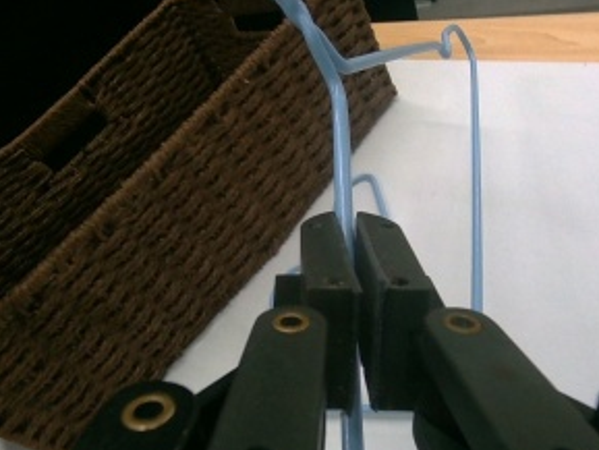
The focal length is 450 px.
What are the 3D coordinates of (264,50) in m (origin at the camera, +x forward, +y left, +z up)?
(0.294, 0.023, 0.113)

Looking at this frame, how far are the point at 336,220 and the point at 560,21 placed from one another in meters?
0.407

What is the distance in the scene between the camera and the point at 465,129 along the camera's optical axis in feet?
1.119

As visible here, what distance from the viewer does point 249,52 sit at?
18.75 inches

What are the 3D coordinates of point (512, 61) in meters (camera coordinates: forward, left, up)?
(0.368, -0.175, 0.134)

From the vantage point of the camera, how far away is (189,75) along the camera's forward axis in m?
0.528

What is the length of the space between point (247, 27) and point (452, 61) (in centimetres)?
21.3

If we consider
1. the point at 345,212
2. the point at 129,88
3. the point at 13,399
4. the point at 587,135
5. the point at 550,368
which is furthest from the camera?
the point at 129,88

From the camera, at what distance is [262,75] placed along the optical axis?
29.8 cm

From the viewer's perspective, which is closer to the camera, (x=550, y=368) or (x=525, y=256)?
(x=550, y=368)

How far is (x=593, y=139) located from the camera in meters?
0.287

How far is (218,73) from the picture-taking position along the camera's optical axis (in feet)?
1.762

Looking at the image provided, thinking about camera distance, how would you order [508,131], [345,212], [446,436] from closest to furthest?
[446,436] < [345,212] < [508,131]

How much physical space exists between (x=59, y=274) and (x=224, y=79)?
36.3cm

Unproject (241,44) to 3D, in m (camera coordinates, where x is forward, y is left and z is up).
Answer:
(0.474, 0.061, 0.189)

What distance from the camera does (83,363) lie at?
26.7 cm

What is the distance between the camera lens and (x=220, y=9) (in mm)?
455

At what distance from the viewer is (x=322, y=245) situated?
9.7 cm

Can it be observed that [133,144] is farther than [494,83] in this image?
Yes

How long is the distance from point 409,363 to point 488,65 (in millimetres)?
366

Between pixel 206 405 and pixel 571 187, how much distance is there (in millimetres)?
279

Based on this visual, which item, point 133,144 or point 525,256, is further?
point 133,144

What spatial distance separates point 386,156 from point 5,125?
60.4cm
